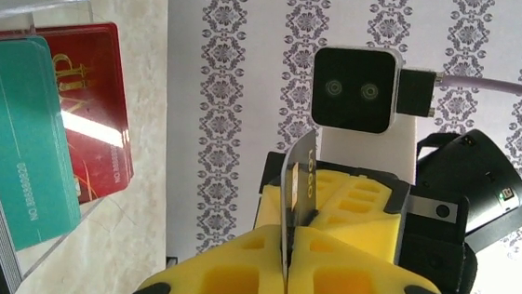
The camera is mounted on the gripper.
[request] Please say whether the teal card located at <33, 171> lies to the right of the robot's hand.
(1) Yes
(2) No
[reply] 2
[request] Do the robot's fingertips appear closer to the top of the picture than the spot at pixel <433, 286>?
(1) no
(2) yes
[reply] 2
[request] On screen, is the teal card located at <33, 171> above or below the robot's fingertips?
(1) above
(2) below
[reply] 1
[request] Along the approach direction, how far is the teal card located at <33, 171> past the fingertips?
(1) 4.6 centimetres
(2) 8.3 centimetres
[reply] 1
